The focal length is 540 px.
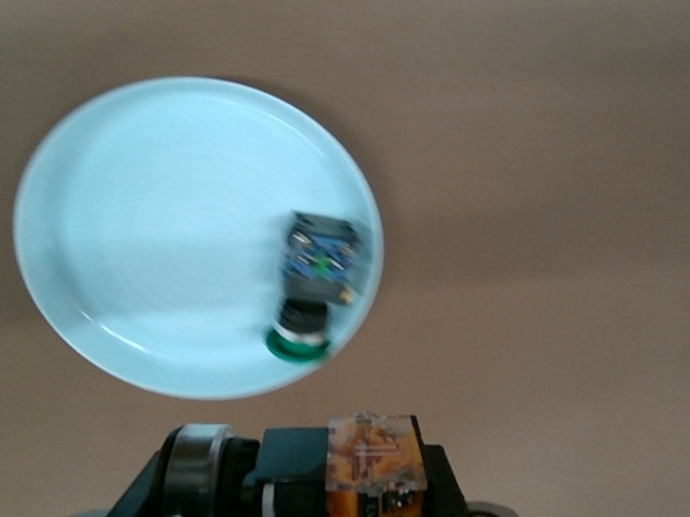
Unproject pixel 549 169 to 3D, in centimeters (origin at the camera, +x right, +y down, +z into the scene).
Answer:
(11.4, -5.0, 30.3)

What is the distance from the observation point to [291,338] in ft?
0.963

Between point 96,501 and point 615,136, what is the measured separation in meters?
0.410

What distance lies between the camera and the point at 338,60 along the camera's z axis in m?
0.262

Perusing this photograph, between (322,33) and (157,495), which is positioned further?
(322,33)

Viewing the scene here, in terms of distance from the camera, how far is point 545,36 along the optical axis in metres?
0.270

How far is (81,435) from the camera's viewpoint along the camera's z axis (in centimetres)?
34.3

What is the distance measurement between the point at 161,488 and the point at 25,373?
23.4cm

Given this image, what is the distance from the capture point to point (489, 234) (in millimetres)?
317

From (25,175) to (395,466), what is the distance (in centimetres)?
21.7

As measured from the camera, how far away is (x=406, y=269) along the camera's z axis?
0.320m

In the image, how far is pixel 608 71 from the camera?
0.282 meters

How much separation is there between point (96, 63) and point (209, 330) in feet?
0.507

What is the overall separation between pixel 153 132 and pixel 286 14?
85mm

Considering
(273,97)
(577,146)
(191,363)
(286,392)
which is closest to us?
(273,97)

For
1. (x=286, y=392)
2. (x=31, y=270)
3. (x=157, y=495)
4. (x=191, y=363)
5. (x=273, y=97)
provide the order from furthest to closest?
(x=286, y=392)
(x=191, y=363)
(x=31, y=270)
(x=273, y=97)
(x=157, y=495)

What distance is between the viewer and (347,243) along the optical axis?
279 millimetres

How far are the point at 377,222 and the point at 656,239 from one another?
0.183 m

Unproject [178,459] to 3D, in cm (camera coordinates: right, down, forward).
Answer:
(-4.2, 5.0, 13.2)

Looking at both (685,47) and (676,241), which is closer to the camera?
(685,47)

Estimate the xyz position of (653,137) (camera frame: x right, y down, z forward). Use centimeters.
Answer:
(17.3, -6.7, 30.3)

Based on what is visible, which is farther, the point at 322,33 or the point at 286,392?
the point at 286,392

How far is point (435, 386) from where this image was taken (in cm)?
36.3
